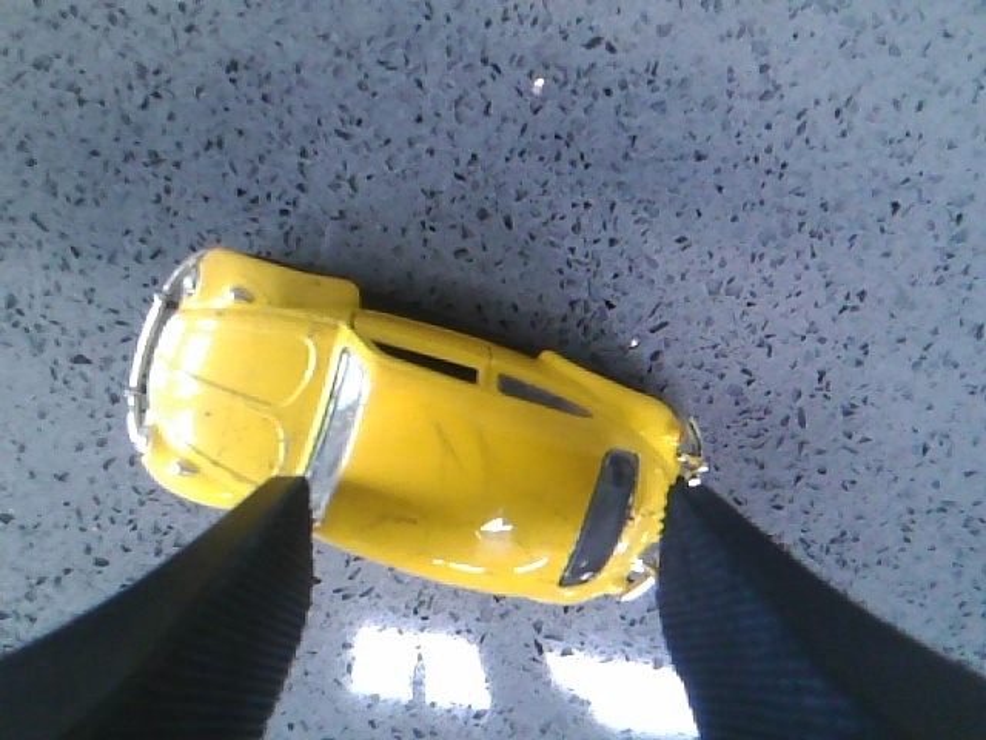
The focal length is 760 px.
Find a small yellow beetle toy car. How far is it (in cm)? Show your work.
Position in the image: (470, 463)
Edge pixels: (371, 557), (446, 330)
Apparent size = √((446 - 371)² + (557 - 330)²) = 239 px
Real size ≈ 4.3 cm
Depth = focal length · real size / apparent size = 760 · 4.3 / 239 = 13.7 cm
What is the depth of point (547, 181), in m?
0.167
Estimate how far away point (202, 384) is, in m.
0.134
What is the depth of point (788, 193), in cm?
17.2
